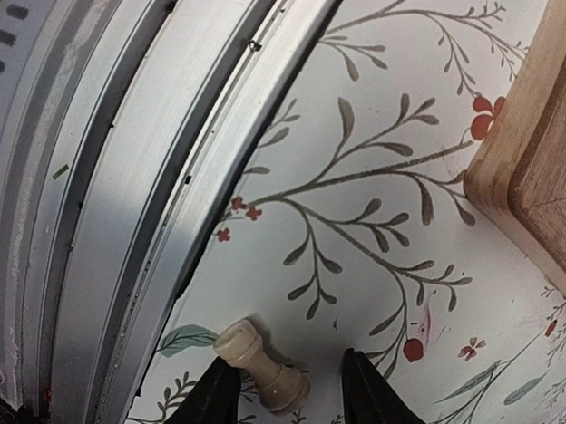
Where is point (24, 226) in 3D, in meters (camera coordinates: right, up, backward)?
(-0.095, -0.005, -0.086)

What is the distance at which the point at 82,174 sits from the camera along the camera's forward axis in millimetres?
83

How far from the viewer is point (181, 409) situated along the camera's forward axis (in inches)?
2.43

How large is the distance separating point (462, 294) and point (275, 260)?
0.063 m

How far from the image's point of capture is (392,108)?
0.256ft

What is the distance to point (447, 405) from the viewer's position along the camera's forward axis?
0.324 feet

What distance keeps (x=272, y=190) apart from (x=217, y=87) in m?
0.032

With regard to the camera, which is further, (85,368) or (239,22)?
(85,368)

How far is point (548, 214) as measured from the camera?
58 millimetres

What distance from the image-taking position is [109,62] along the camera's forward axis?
0.249 ft

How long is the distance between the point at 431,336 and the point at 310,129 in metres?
0.079

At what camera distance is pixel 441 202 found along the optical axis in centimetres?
8.3

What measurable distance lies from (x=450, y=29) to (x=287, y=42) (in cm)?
5.0

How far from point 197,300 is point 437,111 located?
9.1 cm

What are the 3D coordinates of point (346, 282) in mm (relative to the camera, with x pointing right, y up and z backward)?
(19, -21, -88)

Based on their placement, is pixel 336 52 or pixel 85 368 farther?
pixel 85 368

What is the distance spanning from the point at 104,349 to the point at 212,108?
0.095 meters

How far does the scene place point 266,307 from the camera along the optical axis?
0.296 feet

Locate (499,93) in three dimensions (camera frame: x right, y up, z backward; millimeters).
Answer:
(68, 37, -76)

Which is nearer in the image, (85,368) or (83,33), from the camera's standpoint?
(83,33)

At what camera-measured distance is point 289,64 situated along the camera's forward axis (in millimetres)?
77
